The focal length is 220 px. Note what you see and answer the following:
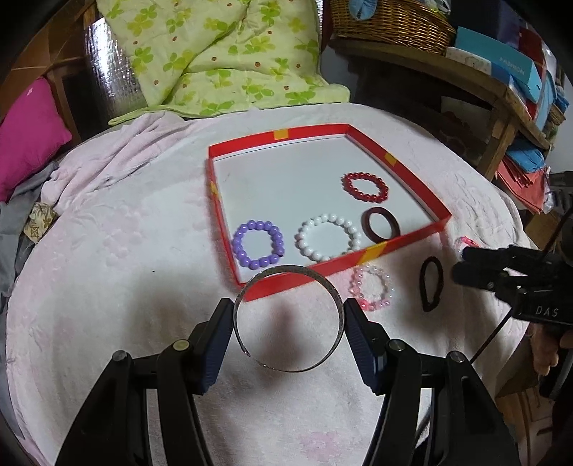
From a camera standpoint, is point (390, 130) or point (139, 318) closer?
point (139, 318)

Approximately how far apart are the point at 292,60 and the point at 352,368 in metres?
0.926

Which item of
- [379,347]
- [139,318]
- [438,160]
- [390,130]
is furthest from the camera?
[390,130]

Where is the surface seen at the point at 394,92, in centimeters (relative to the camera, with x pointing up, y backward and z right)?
(75.1, -78.3, 53.2)

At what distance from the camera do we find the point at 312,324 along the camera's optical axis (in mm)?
177

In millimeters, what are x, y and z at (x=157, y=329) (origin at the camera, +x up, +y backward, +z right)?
(-79, -173, -123)

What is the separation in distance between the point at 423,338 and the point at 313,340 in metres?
0.105

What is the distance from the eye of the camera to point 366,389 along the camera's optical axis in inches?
5.57

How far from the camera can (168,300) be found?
193 millimetres

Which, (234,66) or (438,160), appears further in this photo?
(234,66)

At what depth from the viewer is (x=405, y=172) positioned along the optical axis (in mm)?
278

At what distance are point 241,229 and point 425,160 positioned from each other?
393 mm

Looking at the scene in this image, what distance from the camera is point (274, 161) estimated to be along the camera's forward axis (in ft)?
1.046

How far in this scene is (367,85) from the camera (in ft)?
2.743

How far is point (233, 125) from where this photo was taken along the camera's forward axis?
1.502 ft

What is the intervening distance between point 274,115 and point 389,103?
2.413ft

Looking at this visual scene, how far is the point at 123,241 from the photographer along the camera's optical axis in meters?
0.240

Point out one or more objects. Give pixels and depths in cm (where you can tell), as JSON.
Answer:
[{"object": "pale pink blanket", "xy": [125, 233], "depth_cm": 24.8}, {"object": "purple bead bracelet", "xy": [239, 251]}, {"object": "magenta cushion", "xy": [28, 132]}, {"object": "green patterned quilt", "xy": [214, 53]}, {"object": "red tray", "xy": [250, 140], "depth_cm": 33.4}, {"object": "wicker basket", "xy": [387, 21]}]
